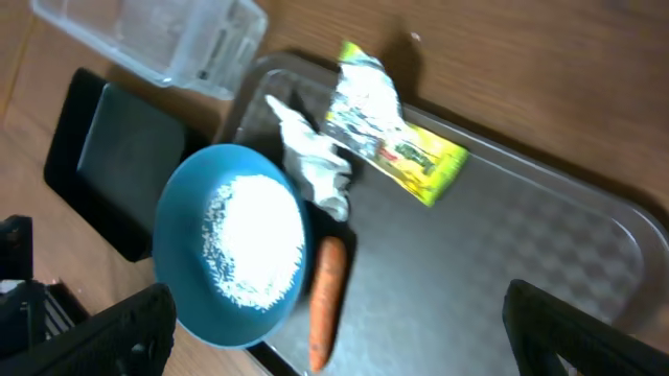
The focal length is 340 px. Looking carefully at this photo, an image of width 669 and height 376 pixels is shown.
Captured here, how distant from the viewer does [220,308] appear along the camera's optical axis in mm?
380

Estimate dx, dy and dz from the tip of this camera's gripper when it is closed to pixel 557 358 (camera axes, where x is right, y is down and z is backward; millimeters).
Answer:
(55, 7, 14)

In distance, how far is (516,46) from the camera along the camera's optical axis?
27.8 centimetres

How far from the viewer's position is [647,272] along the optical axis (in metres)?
0.230

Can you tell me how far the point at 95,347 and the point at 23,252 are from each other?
357 mm

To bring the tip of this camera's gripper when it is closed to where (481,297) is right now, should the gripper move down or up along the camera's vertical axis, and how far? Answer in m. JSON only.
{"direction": "down", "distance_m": 0.056}

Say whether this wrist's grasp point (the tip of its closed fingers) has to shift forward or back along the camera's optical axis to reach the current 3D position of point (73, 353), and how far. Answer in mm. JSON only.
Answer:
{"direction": "back", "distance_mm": 35}

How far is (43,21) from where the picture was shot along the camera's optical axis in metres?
0.613

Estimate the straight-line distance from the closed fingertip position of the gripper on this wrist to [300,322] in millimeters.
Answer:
274

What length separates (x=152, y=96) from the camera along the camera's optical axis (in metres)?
0.467

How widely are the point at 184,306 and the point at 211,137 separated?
0.197m

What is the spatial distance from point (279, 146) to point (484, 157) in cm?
20.5

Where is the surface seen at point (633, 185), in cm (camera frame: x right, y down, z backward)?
(21.7, -0.1, -24.0)

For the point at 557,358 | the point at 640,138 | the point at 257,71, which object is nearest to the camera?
the point at 557,358

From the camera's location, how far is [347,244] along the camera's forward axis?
1.080ft

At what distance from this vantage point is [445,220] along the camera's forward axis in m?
0.291

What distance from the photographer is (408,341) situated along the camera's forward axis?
300 millimetres

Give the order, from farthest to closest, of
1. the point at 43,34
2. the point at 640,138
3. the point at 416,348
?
the point at 43,34
the point at 416,348
the point at 640,138

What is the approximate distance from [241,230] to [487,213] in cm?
25.2

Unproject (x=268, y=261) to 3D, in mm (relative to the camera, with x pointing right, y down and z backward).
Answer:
(-68, 81, -364)

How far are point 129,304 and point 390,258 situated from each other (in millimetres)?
257

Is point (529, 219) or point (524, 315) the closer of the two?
point (524, 315)

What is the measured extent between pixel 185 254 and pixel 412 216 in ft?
0.886

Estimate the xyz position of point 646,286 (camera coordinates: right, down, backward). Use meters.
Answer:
(0.216, 0.069, -0.231)

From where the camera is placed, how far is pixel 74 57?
1.838ft

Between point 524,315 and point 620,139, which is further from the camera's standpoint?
point 620,139
